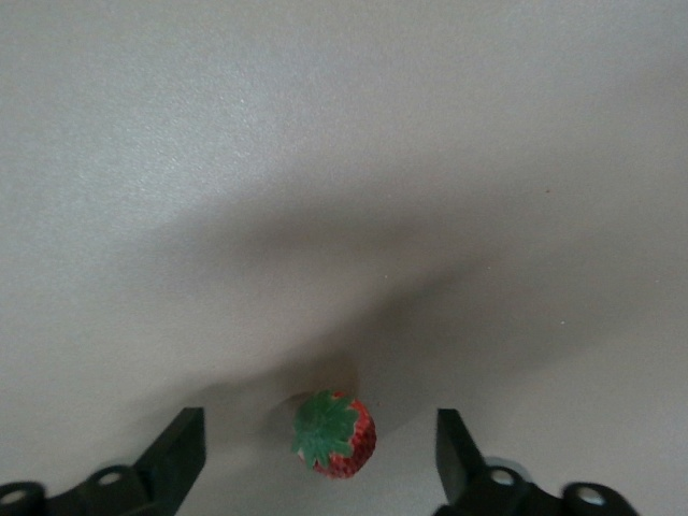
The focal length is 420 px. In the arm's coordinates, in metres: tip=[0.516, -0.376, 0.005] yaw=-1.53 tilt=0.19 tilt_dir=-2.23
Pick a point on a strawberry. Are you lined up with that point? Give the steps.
Strawberry: pixel (335, 438)
Going straight down, the gripper lands at: (321, 420)
Offset right in the picture ≈ 0.005 m
Offset up in the picture ≈ -0.001 m
Picture right, in the arm's axes = (cos(yaw), sin(yaw)) = (cos(-1.53), sin(-1.53)) = (0.041, -0.999)
Picture up, in the arm's axes = (-sin(yaw), cos(yaw)) = (0.999, 0.041)
Move = offset right · picture right + offset up · picture up = 0.005 · (0.041, -0.999) + (-0.001) · (0.999, 0.041) = (-0.001, -0.005) m
Target = tip + move = (0.516, -0.376) + (-0.001, -0.005) = (0.515, -0.381) m
Length of the move = √((-0.001)² + (-0.005)²) = 0.005 m
Lined up (within 0.02 m)? 0.005 < 0.02, so yes
